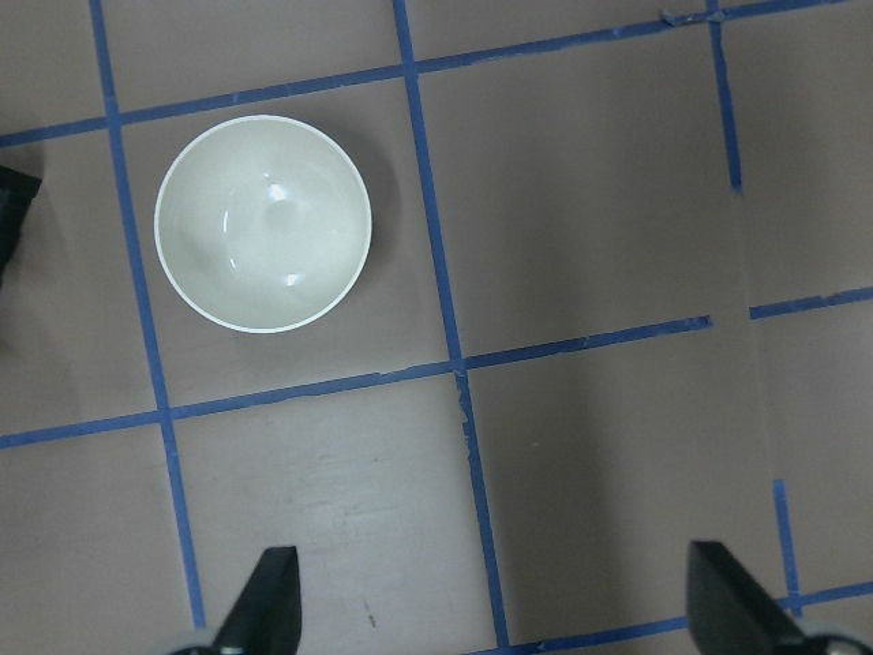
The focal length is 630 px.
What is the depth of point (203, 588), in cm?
51.6
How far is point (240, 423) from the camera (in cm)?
51.3
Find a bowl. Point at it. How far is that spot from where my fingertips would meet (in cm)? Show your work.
Where the fingertips would meet: at (489, 557), depth ≈ 16.0 cm
Bowl: at (265, 221), depth ≈ 50.0 cm
Forward = object depth - fingertip depth = 50.0 - 16.0 = 34.0 cm
Right of the fingertips ≈ -15.1 cm
Down from the fingertips ≈ -14.3 cm
Straight-line distance = sqrt(forward^2 + right^2 + down^2) = sqrt(34.0^2 + (-15.1)^2 + (-14.3)^2) = 39.9 cm
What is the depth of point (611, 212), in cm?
50.6
